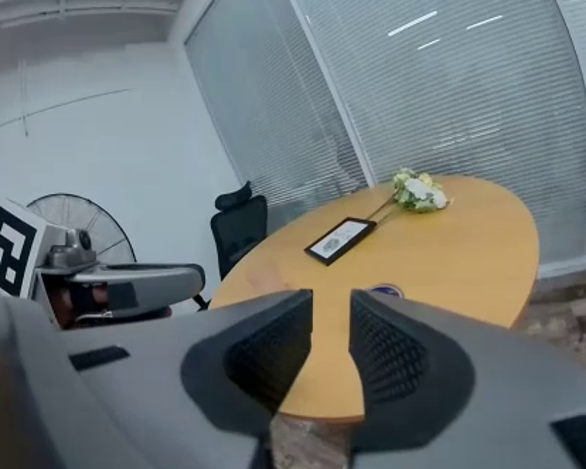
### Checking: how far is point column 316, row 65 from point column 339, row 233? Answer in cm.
87.8 cm

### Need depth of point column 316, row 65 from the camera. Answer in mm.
881 mm

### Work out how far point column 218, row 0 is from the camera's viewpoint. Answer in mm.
942 mm

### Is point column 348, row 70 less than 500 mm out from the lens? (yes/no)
no

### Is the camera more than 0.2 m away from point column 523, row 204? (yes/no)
yes

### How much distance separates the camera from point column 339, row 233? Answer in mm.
702 mm

